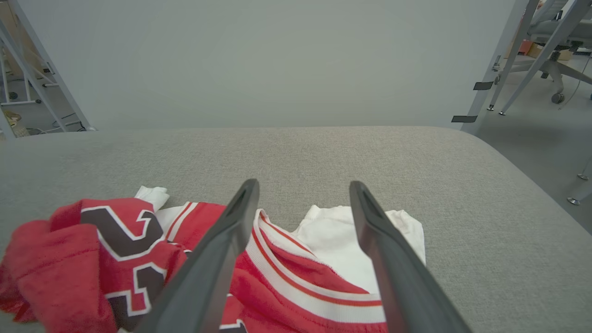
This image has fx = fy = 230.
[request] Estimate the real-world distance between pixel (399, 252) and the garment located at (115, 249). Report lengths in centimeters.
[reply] 17.6 cm
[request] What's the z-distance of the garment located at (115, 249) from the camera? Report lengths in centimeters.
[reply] 15.0 cm
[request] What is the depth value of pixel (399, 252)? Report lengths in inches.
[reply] 2.8 in
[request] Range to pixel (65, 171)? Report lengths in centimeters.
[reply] 33.0 cm
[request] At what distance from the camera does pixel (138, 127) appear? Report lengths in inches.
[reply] 28.4 in
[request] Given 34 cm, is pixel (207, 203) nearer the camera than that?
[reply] Yes
